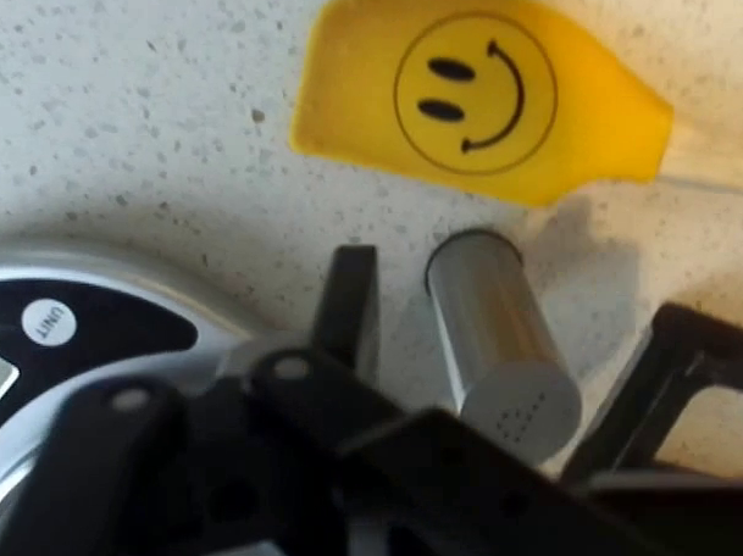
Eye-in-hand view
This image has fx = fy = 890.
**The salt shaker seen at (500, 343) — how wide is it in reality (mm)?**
I'd put it at 30 mm.

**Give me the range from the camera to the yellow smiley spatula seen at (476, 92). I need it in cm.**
Roughly 26.9 cm from the viewpoint.

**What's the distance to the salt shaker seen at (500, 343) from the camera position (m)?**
About 0.235 m.

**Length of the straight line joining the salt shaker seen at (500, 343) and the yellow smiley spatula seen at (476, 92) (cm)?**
Looks like 7.8 cm.

